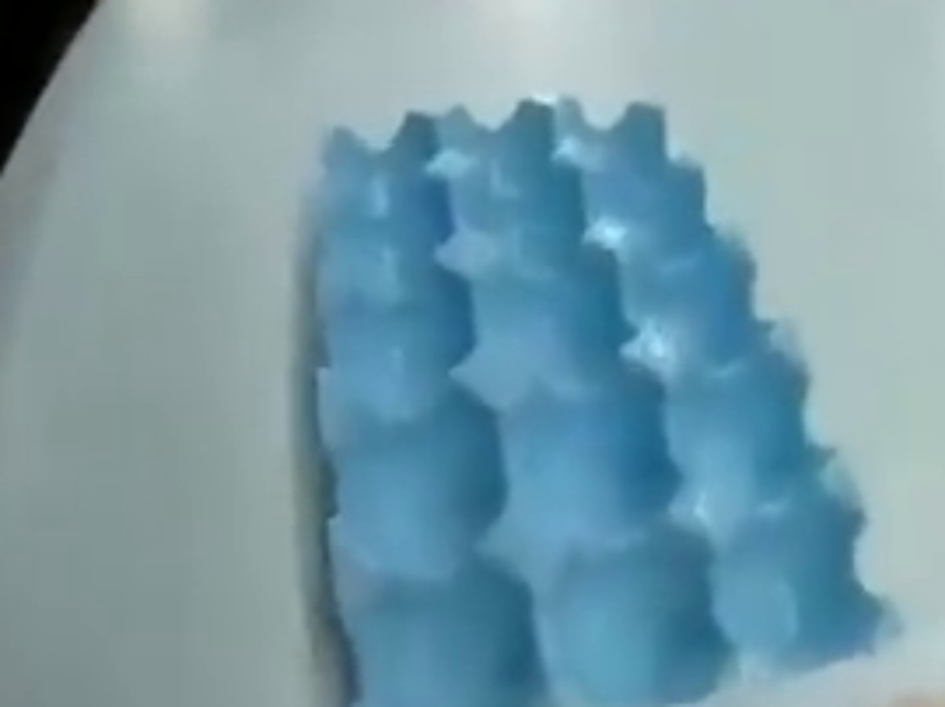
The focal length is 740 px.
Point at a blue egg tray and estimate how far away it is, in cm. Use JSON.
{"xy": [593, 519], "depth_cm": 19.7}
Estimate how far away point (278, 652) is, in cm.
19.7
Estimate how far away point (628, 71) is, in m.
0.358
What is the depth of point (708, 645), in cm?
17.8
